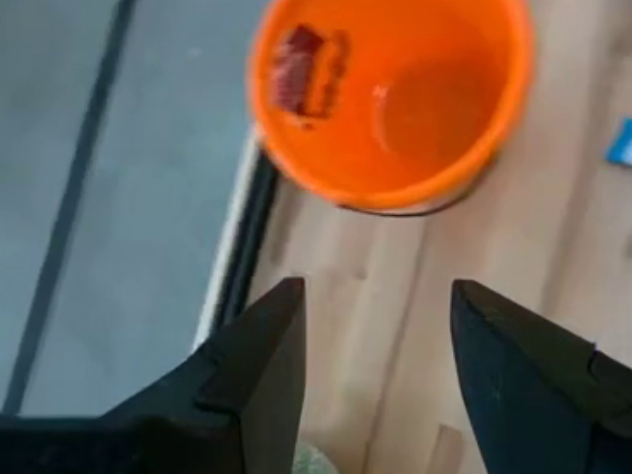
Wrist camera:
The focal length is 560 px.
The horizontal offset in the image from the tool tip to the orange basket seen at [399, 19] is 0.04 m right.
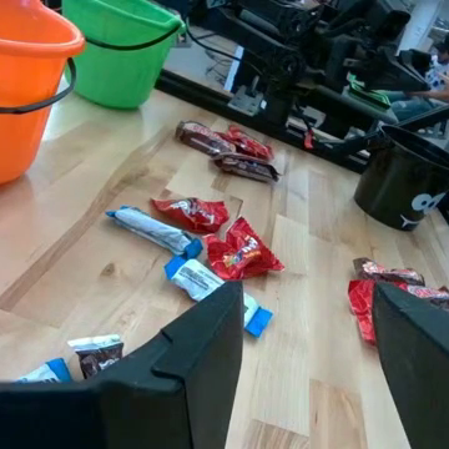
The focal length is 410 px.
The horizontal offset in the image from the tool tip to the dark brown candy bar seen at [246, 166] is 0.05 m left.
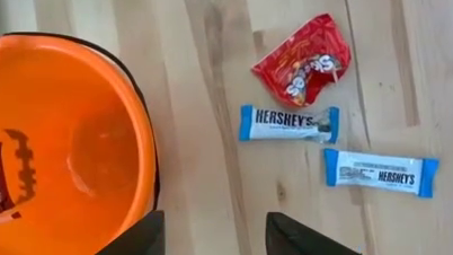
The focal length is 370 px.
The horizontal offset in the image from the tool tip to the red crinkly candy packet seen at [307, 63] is 0.10 m right.
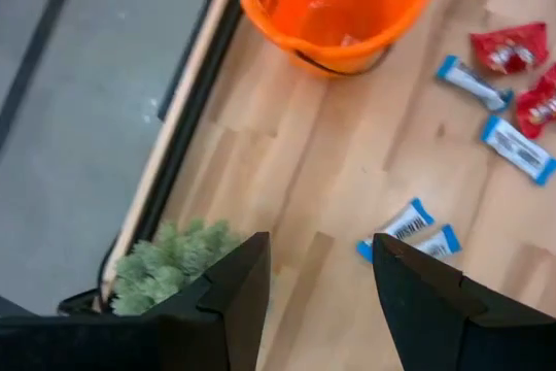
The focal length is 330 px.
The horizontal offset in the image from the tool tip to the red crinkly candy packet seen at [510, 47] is 0.23 m right.
